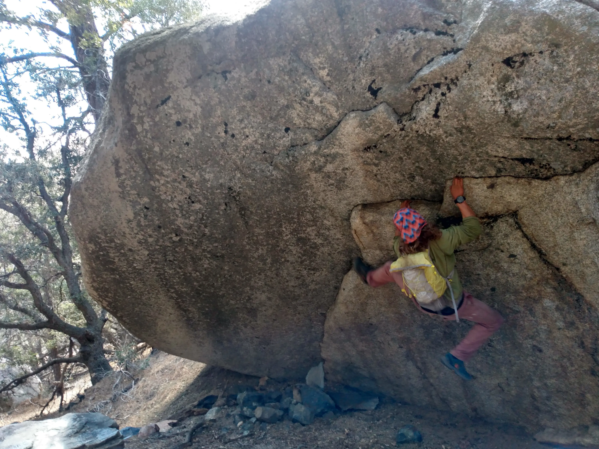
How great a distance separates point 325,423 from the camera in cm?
396

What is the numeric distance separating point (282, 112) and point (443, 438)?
2.87 m

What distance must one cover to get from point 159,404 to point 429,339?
133 inches

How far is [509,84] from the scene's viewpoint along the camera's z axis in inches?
94.6

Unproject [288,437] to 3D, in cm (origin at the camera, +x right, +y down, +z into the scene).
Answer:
(-9, 183, 379)

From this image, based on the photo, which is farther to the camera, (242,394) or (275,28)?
(242,394)

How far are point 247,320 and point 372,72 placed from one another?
2.52 meters

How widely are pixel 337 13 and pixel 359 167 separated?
3.14 feet

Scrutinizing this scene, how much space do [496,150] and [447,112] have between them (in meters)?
0.37

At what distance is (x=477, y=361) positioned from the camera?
3.43m

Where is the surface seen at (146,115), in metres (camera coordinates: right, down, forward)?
(-1.09, -0.78, 3.16)

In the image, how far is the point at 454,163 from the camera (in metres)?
2.73

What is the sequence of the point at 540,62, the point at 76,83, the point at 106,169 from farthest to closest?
1. the point at 76,83
2. the point at 106,169
3. the point at 540,62

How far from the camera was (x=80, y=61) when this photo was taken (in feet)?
23.2

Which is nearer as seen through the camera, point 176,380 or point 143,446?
point 143,446

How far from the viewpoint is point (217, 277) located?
3820 millimetres

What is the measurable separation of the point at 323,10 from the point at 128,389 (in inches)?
213

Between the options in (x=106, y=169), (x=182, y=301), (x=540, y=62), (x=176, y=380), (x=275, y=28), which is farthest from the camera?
(x=176, y=380)

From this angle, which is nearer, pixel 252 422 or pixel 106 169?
pixel 106 169

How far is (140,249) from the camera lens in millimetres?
3664

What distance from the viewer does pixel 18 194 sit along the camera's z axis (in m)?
6.45

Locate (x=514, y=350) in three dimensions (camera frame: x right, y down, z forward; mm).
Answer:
(1574, 921, 3234)

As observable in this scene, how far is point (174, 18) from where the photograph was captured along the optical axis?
718 cm
